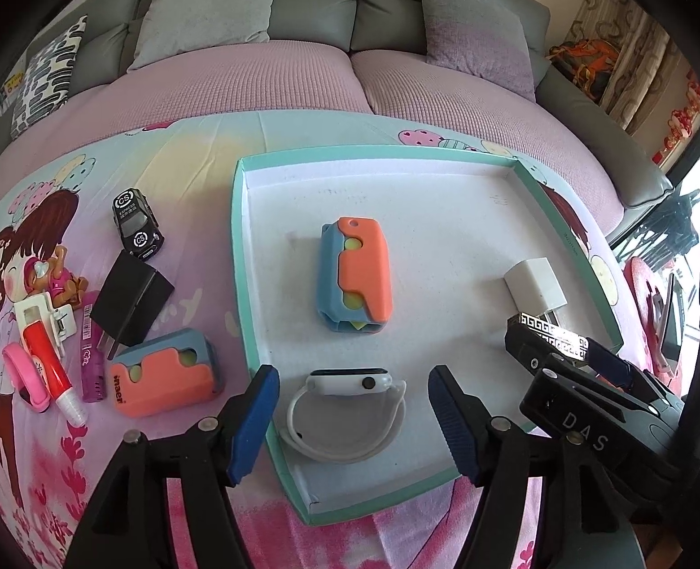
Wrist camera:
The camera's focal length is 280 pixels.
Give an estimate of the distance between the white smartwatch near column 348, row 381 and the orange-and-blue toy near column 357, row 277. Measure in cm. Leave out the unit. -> 6.0
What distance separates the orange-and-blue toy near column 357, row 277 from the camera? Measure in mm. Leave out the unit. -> 152
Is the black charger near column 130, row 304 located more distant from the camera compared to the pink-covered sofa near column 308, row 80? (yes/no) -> no
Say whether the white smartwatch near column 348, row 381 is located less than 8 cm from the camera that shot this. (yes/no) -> no
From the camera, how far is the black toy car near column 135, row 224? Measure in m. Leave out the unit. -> 0.152
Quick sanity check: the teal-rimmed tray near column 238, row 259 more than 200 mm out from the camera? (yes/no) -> no
